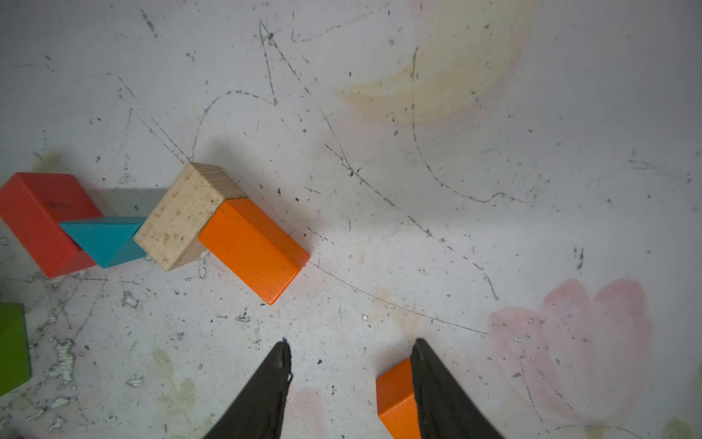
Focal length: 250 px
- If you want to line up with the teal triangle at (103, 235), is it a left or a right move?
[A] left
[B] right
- [A] left
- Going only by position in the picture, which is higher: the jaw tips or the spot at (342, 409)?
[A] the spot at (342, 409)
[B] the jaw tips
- [B] the jaw tips
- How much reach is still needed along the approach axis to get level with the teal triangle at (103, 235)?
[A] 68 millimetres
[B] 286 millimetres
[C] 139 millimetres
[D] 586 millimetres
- [A] 68 millimetres
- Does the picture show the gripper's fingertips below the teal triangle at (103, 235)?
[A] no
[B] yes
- [B] yes
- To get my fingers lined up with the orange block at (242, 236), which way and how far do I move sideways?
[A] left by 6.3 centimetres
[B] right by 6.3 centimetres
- [A] left by 6.3 centimetres
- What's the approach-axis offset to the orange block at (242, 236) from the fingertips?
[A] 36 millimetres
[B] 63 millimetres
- [B] 63 millimetres
